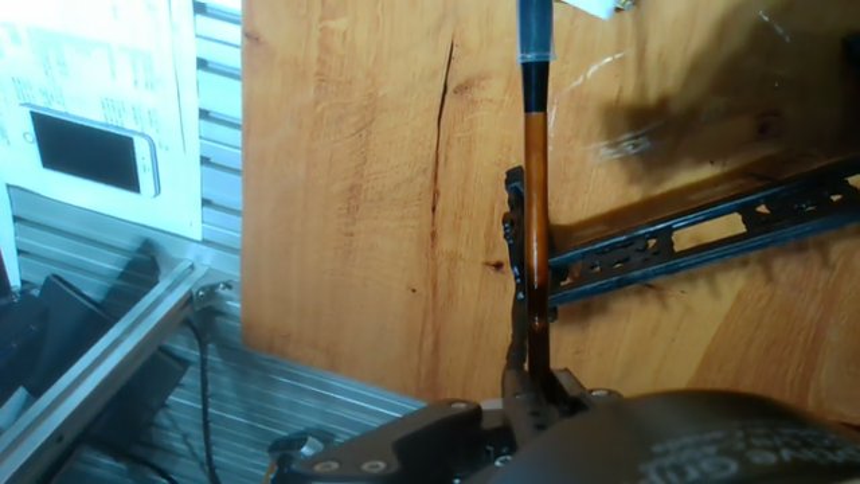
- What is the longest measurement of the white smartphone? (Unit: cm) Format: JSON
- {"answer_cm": 13.2}
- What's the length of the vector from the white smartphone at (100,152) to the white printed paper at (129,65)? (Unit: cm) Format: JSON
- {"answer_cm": 10.1}
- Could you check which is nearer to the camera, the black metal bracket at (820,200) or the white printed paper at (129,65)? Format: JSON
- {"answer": "black metal bracket"}
